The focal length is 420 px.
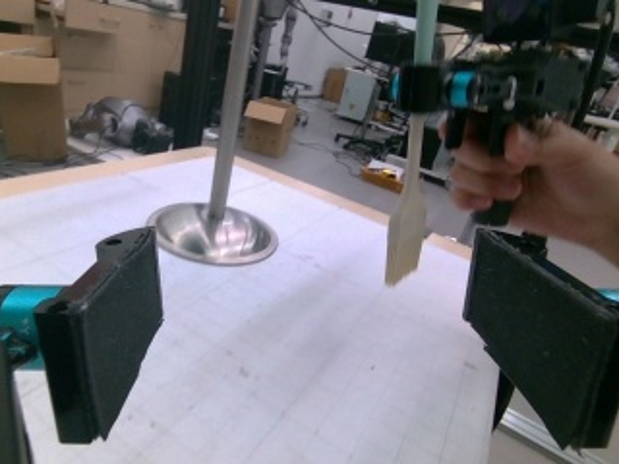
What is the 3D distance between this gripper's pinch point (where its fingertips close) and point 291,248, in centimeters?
37.5

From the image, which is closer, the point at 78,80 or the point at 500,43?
the point at 500,43

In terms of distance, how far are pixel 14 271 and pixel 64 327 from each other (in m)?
0.33

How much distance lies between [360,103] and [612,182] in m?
3.75

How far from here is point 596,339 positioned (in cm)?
6.7

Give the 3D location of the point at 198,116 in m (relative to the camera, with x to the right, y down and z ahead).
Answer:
(-0.399, -0.411, 1.463)

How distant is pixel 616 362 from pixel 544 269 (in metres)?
0.02

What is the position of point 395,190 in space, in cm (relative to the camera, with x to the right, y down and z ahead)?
(56.0, -27.6, 283.6)

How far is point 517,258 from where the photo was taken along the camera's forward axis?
0.286 ft

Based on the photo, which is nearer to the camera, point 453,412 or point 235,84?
point 453,412

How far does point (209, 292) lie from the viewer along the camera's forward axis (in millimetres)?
368

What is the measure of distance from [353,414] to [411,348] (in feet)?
0.35

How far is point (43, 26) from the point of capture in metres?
2.04

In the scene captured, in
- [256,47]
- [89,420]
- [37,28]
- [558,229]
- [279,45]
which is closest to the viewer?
[89,420]

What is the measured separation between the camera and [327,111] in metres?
4.12

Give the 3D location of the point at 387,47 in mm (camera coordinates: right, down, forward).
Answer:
(596, -1428, 3287)

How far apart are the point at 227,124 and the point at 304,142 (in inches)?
128.92

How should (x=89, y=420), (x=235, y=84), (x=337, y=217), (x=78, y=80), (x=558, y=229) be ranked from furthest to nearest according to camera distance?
(x=78, y=80), (x=337, y=217), (x=235, y=84), (x=558, y=229), (x=89, y=420)

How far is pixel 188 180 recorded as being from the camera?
60.3cm

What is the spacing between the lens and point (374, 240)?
1.869 feet

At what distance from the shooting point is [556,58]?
0.773ft

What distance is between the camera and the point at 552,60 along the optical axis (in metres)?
0.23

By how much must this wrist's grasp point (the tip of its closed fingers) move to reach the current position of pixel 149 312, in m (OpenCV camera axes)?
(-0.035, 0.012, -0.023)

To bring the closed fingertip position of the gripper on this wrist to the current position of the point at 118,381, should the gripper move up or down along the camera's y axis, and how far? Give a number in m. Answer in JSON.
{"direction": "down", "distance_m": 0.021}

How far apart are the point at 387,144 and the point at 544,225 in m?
3.39

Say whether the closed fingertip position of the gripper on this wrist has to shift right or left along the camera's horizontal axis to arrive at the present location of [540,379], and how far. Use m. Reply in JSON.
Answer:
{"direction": "right", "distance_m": 0.041}

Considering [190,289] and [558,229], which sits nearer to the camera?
[558,229]
